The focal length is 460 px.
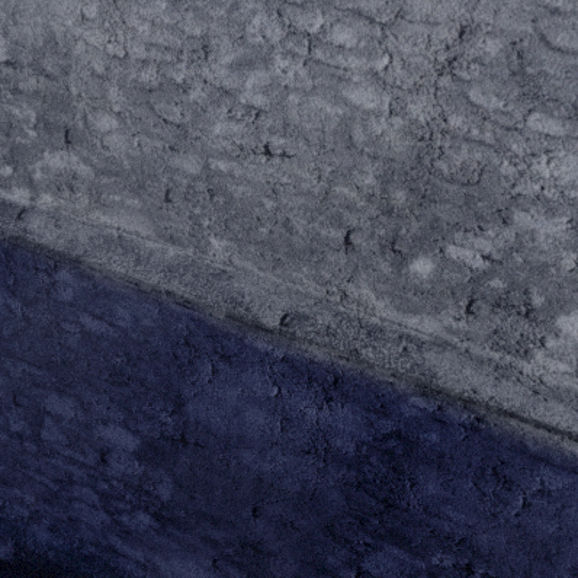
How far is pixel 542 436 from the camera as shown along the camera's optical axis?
185cm

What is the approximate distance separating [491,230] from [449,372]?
662mm

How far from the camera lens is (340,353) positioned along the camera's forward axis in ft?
7.09

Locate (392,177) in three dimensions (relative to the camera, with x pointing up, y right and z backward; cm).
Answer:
(49, 48, -210)

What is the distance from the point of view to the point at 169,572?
9.41 feet

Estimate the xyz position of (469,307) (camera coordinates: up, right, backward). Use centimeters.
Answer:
(-9, 84, -205)

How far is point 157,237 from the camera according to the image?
8.55ft

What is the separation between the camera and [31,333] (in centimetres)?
281

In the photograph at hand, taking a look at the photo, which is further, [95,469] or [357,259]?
[95,469]

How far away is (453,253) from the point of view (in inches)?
80.7

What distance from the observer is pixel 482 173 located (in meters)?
1.96

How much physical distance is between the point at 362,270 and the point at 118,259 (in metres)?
1.29

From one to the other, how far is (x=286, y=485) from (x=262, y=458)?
195mm

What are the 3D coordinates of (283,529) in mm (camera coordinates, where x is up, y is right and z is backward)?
(-1318, -23, -2455)

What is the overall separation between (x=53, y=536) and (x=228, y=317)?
2075 millimetres

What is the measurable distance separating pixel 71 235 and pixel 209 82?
3.61ft

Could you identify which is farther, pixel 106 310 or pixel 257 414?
pixel 106 310

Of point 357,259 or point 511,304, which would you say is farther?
point 357,259

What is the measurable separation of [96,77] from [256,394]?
1.79 m

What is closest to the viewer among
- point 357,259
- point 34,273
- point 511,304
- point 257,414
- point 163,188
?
point 511,304

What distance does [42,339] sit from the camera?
110 inches

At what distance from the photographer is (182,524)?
2.72m

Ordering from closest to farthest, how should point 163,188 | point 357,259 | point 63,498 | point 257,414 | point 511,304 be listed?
point 511,304, point 357,259, point 257,414, point 163,188, point 63,498
